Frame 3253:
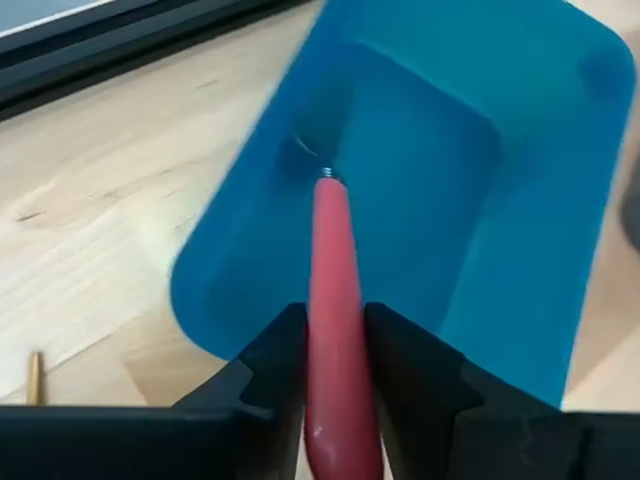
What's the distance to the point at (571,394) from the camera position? 8.7 in
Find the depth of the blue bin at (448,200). 8.9 in
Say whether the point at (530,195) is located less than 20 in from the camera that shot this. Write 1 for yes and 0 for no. 1
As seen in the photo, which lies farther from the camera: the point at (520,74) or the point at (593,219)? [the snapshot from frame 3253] the point at (520,74)
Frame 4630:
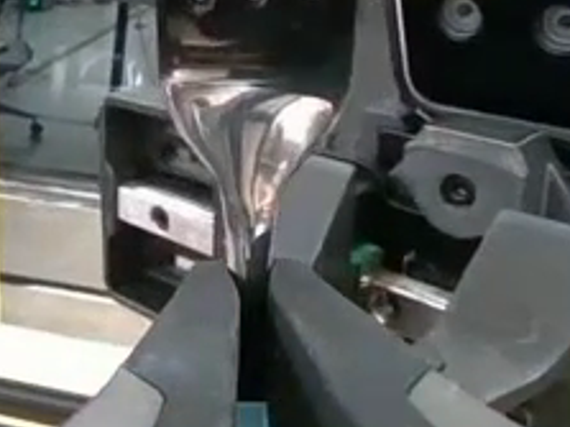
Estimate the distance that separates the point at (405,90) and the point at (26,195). 125.7 in
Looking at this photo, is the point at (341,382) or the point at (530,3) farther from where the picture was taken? the point at (530,3)
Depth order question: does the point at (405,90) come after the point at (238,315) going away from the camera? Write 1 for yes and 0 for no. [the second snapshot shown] 1
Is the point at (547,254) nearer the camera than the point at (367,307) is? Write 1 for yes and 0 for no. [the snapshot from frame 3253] 0
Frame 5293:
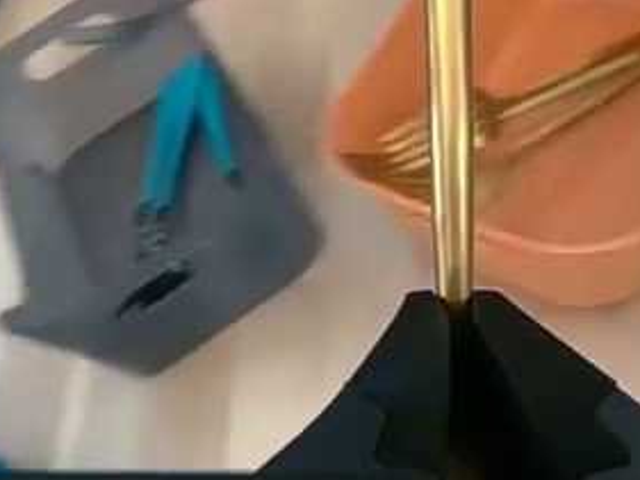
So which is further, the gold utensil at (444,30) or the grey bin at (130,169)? the grey bin
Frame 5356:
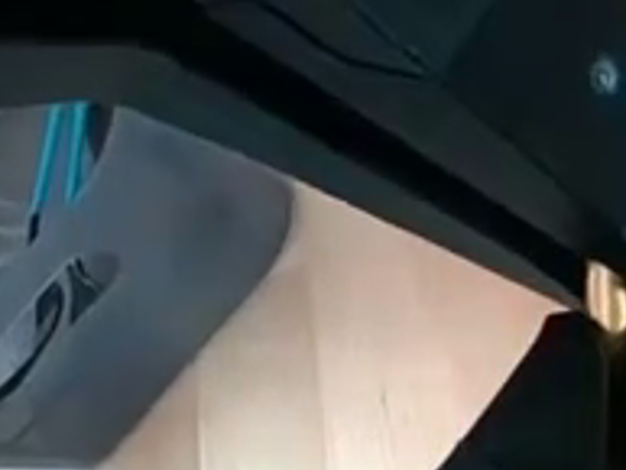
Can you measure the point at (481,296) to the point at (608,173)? 7.7 in
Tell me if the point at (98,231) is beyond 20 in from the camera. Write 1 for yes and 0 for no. 0
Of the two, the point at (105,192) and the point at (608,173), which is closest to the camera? the point at (608,173)
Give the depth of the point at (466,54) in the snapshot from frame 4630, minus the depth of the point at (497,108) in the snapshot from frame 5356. 2.7 in
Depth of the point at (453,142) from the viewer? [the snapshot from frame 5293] 3.8 in
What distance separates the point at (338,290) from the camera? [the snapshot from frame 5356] 12.7 in
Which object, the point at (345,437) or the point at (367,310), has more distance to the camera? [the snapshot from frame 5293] the point at (367,310)
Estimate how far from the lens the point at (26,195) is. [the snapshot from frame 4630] 125.2 in
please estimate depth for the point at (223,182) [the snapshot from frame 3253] 7.3 in
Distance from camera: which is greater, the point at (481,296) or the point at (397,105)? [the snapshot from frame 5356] the point at (481,296)
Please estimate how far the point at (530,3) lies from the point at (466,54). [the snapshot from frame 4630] 0.6 in
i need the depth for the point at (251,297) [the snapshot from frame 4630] 3.9 in
